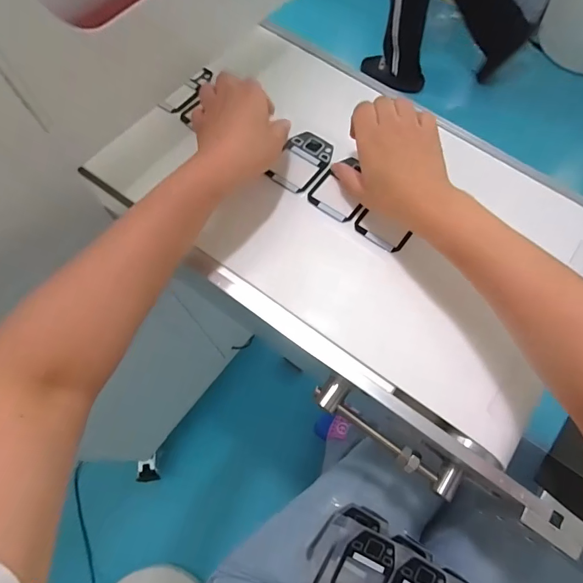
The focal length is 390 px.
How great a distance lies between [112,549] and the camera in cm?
99.9

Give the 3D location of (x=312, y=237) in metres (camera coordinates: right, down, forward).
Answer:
(0.024, -0.054, 0.411)

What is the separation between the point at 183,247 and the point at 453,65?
66.66 inches

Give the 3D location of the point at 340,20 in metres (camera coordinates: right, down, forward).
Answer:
(0.275, -1.431, 2.172)

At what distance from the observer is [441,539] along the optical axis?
0.441 meters

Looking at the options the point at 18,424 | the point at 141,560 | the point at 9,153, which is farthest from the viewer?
the point at 141,560

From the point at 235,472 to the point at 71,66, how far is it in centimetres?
100.7

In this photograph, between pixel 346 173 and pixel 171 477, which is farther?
pixel 171 477

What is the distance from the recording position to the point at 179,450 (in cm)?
109.1

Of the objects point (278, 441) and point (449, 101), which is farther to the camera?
point (449, 101)

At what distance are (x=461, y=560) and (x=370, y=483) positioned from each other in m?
0.138

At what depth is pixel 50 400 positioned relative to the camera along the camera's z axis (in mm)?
273

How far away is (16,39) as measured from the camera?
364 mm

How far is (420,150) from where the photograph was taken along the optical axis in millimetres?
340

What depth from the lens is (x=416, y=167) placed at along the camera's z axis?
1.094ft

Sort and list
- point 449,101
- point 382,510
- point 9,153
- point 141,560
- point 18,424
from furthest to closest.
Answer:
point 449,101
point 141,560
point 382,510
point 9,153
point 18,424

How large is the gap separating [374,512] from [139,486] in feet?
2.761

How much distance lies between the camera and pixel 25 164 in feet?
1.290

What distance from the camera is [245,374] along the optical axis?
1110mm

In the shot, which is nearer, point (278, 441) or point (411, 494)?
point (411, 494)

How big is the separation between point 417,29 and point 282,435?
1.424m

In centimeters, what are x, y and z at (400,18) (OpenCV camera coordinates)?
(37.0, -90.2, 134.2)

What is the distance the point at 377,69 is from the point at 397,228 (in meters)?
1.425
